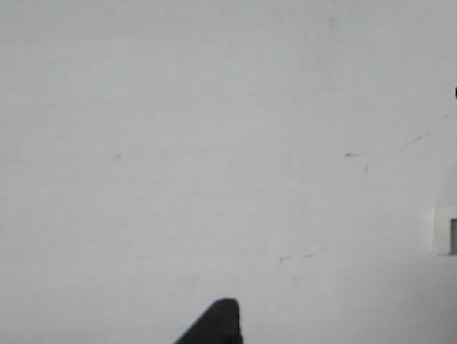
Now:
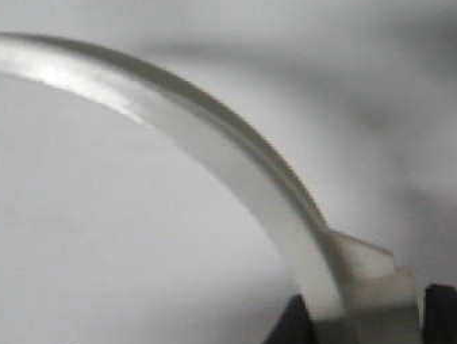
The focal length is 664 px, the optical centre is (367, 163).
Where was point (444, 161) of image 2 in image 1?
[9, 45]
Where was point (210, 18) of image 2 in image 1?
out of view
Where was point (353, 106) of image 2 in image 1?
out of view
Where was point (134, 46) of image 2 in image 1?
out of view
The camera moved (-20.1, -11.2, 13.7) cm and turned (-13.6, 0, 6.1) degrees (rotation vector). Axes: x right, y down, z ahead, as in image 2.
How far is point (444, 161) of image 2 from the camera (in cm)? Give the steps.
Match in image 1: (9, 45)
Lens distortion: small
Without the rotation = (9, 45) rotated by (13.6, 0, -6.1) degrees = (-35, -85)
Shift in x = -35 − 444 = -479 px
Pixels from centre = -35 − 367 = -402 px
Depth = (focal length × move right − pixels from centre × move ahead) ÷ shift = (664 × (-20.1) − (-402) × 13.7) ÷ (-479) = (-13346.4 − (-5507.4)) ÷ (-479) = -7839 ÷ (-479) = 16.4 cm
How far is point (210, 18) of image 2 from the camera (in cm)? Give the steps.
Match in image 1: out of view, so can't triangulate
Estimated depth ≈ 16.5 cm
